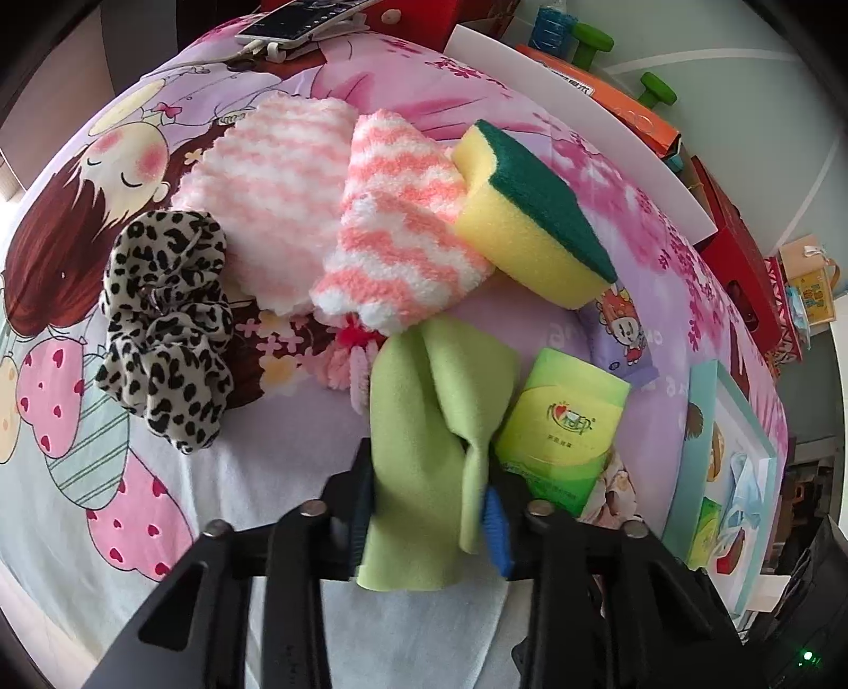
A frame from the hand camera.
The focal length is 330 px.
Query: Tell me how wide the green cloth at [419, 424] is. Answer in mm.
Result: 38 mm or so.
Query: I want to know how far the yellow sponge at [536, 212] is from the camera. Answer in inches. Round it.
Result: About 4 in.
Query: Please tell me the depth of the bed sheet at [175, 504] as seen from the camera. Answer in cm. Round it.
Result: The depth is 9 cm.
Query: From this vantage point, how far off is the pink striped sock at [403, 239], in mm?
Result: I'd say 98 mm.
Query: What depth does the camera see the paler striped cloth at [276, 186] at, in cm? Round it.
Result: It's roughly 13 cm from the lens.
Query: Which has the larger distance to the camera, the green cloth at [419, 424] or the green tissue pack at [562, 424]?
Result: The green tissue pack.
